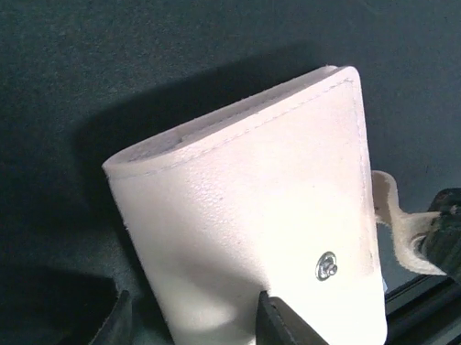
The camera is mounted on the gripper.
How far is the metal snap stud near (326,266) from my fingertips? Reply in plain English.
4.3 centimeters away.
